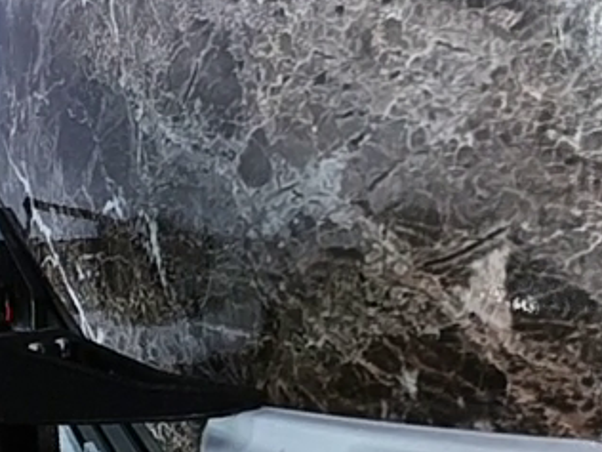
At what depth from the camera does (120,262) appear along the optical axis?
27.7cm

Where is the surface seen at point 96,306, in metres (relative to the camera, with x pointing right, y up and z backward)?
(-0.102, -0.039, -0.313)

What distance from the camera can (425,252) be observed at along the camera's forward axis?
12.9 cm

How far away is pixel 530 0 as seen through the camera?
4.10 inches

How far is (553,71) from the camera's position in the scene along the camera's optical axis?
10.2 centimetres

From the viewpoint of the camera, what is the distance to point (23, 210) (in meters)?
0.454

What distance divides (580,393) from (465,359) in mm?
26

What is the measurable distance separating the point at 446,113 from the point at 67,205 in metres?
0.271

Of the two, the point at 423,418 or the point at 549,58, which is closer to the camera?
the point at 549,58

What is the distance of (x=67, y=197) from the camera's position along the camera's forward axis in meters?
0.343

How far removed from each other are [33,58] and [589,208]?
403mm

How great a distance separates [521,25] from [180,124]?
138 millimetres

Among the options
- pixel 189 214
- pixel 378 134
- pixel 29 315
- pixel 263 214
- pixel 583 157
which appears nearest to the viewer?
pixel 583 157

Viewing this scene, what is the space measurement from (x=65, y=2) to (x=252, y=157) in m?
0.226

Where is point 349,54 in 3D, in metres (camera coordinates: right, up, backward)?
(0.011, 0.039, -0.145)

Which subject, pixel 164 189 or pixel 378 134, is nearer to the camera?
pixel 378 134

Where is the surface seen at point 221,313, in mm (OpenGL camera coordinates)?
(-25, -27, -201)

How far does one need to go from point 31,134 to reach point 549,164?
1.293ft

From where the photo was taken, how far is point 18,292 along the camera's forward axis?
436 mm

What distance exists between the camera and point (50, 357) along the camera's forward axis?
0.155 m

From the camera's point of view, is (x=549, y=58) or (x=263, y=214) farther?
(x=263, y=214)

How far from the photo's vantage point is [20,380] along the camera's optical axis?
5.93 inches

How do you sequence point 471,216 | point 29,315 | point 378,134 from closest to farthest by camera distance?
point 471,216 < point 378,134 < point 29,315
